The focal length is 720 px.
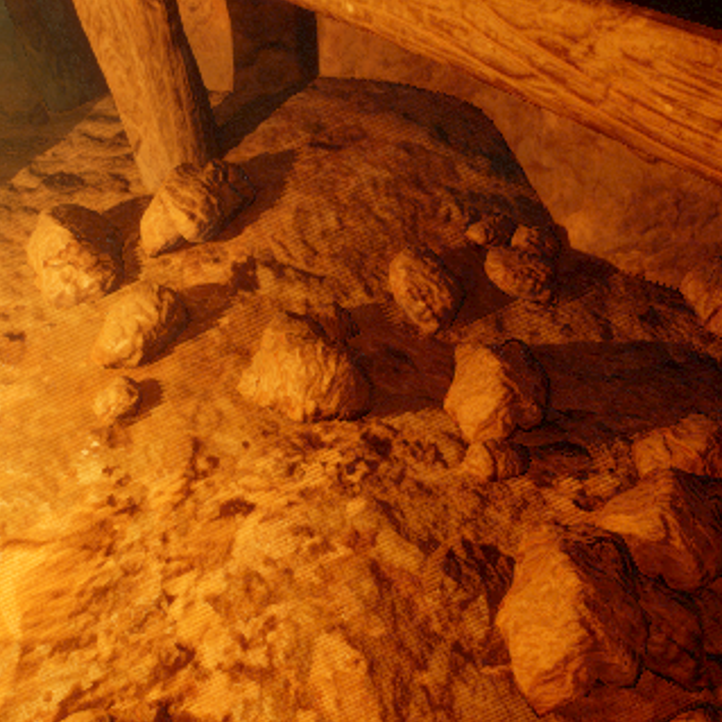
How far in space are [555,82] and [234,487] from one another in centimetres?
120

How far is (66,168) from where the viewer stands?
10.5 feet

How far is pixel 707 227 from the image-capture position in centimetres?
218

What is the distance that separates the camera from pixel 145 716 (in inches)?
55.5

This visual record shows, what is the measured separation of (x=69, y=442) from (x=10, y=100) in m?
2.42

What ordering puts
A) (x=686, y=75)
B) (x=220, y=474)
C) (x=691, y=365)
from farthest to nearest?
(x=691, y=365)
(x=220, y=474)
(x=686, y=75)

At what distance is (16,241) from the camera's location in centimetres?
280

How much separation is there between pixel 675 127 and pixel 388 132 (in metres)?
1.63

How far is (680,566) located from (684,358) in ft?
2.84

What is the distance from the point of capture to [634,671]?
1.30m

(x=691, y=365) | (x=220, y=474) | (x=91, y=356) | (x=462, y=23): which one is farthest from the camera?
(x=91, y=356)

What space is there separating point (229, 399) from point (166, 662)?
768mm

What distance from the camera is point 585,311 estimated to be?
233cm

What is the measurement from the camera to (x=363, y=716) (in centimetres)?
139

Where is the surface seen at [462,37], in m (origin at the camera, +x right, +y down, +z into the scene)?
(0.23, -0.72, 1.59)

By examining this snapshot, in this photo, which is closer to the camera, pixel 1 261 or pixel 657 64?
pixel 657 64

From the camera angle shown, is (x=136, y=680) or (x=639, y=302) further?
(x=639, y=302)

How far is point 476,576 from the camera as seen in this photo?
5.15 ft

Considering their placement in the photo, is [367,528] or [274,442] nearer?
[367,528]

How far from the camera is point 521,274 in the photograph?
7.64 ft

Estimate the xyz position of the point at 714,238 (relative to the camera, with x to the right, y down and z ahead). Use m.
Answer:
(1.08, -0.37, 2.19)

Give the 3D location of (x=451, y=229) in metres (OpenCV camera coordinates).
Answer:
(0.32, -0.47, 2.56)

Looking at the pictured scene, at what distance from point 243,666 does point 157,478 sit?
62cm
